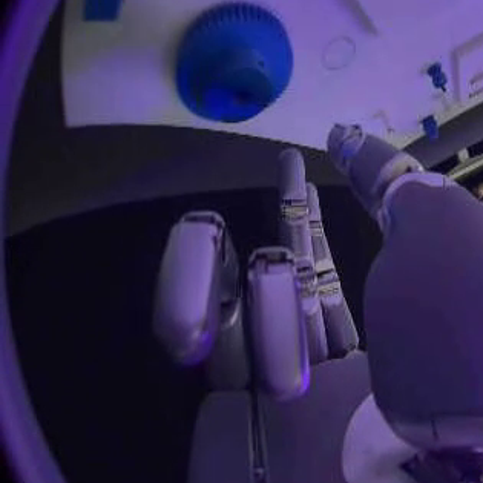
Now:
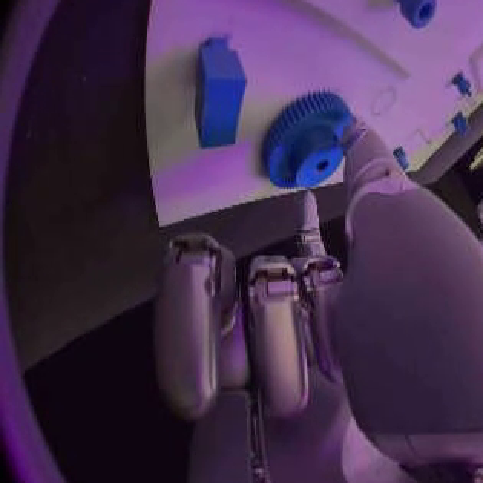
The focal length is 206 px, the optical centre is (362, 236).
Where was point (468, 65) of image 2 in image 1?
[449, 59]
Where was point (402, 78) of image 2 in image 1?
[366, 31]
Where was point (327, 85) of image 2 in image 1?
[267, 1]
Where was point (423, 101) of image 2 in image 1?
[391, 79]
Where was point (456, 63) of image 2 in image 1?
[435, 49]
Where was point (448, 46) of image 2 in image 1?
[428, 20]
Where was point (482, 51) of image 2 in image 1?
[467, 48]
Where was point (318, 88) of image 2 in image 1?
[253, 0]
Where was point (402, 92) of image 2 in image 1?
[365, 54]
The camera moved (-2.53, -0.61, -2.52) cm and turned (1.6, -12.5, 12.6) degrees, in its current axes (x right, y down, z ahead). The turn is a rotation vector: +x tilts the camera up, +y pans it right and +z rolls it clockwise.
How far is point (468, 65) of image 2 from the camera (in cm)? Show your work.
Match in image 1: (449, 59)
Lens distortion: too large to triangulate
Depth by eye ≈ 16.5 cm
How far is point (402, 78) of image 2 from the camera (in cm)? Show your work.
Match in image 1: (366, 31)
Lens distortion: too large to triangulate
Depth by eye ≈ 13.3 cm
